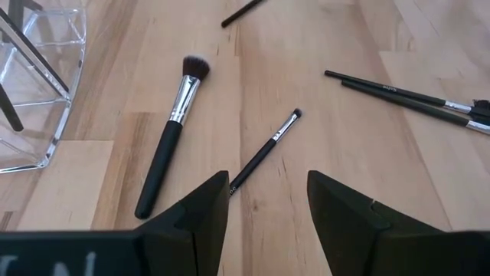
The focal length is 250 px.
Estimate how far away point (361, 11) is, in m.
0.277
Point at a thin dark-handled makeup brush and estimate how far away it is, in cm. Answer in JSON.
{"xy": [196, 67], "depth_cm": 20.8}
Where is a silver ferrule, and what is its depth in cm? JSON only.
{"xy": [189, 84], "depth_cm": 20.1}
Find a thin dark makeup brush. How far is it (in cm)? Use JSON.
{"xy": [431, 111], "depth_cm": 20.3}
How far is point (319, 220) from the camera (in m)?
0.092
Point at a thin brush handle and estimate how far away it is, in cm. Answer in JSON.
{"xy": [169, 140], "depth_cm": 17.3}
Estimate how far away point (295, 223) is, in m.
0.156
